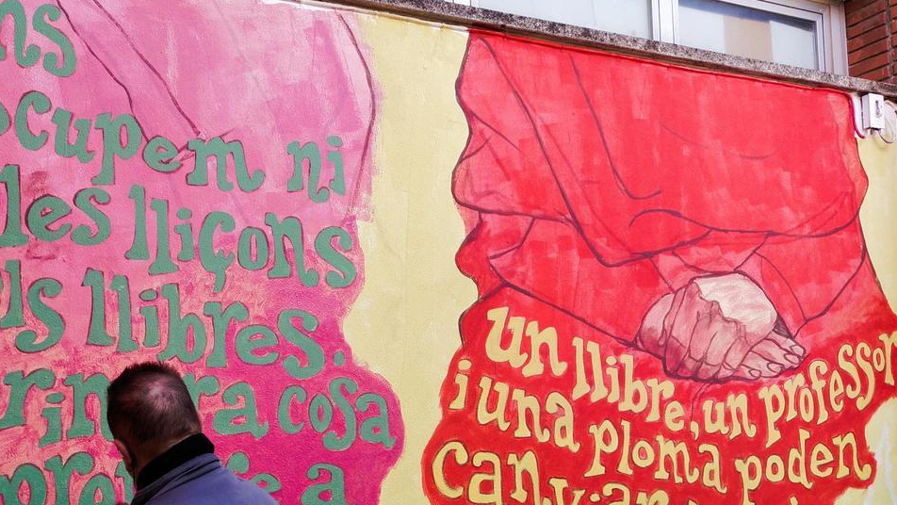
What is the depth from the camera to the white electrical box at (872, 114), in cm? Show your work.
Edge pixels: (872, 92), (873, 131)
Actual size parallel to the image plane ≈ 19.3 cm
Size in pixels = √((873 - 872)² + (131 - 92)²) = 39 px
Focal length ≈ 960 px
Depth = focal length · actual size / size in pixels = 960 · 19.3 / 39 = 475.1 cm
